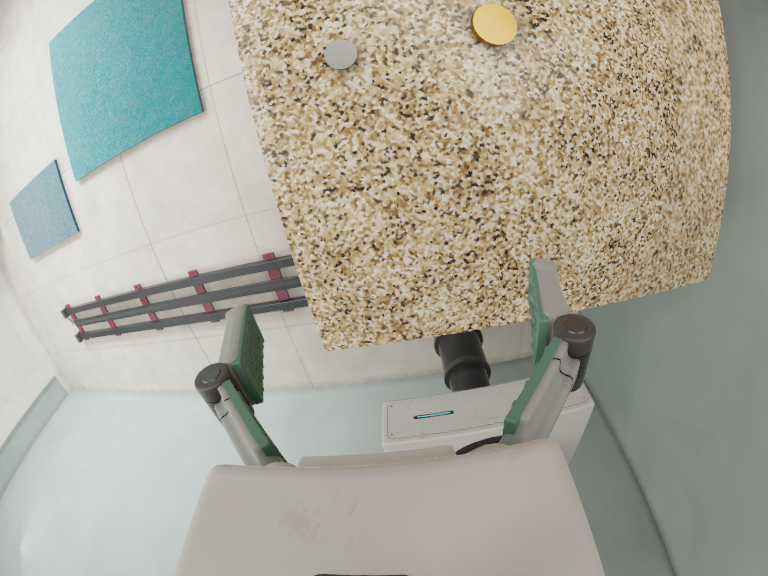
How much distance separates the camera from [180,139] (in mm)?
1148

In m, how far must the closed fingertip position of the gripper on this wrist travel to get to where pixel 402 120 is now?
0.271

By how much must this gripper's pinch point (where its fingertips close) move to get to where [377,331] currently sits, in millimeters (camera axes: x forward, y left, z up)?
(329, 12, -58)

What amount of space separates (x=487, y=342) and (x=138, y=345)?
85.71 inches

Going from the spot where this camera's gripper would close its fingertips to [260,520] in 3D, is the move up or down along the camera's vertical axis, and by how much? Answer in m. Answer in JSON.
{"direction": "down", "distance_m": 0.036}

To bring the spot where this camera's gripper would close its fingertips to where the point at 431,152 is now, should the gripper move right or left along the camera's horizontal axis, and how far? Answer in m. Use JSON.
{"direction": "right", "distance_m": 0.053}

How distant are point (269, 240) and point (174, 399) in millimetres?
1461

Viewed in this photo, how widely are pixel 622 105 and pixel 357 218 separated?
39.4 centimetres

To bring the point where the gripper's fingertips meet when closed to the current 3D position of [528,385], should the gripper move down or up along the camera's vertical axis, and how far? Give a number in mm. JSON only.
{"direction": "down", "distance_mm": 20}

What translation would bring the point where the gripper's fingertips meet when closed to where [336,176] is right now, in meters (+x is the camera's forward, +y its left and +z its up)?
(0.217, 0.059, 0.140)

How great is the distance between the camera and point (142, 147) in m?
1.147

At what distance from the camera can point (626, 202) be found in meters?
0.377

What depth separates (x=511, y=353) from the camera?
1708mm

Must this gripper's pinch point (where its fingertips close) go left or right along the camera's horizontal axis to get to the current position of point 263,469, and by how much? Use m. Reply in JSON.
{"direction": "left", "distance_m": 0.027}

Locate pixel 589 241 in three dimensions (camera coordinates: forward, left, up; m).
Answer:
(0.409, -0.297, 0.067)

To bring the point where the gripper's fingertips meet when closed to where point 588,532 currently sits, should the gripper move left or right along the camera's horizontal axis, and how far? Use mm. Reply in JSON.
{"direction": "right", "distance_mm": 31}

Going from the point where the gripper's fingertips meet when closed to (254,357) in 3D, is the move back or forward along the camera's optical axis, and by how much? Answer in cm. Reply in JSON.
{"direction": "back", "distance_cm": 1.9}

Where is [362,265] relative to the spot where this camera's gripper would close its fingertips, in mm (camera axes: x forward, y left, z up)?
(276, 30, 37)

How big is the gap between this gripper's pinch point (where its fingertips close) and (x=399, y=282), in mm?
289

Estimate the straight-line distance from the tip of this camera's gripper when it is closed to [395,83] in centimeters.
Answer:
28.7
